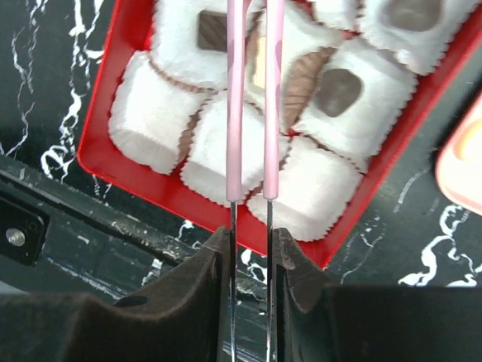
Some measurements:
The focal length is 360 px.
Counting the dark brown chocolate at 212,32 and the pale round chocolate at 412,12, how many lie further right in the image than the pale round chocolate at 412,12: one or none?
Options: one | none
none

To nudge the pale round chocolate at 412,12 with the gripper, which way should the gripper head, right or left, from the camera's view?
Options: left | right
right

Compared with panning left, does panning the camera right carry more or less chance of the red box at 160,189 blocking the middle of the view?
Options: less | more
less

